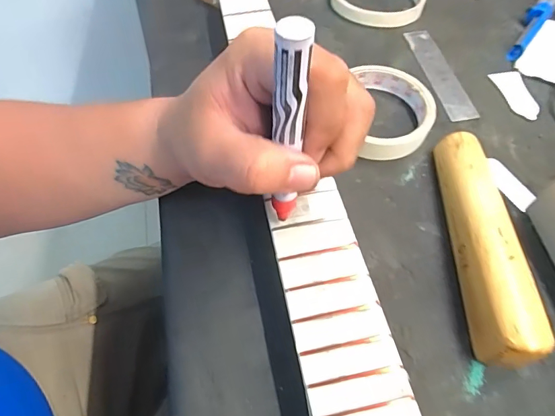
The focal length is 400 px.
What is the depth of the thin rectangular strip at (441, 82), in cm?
36.7
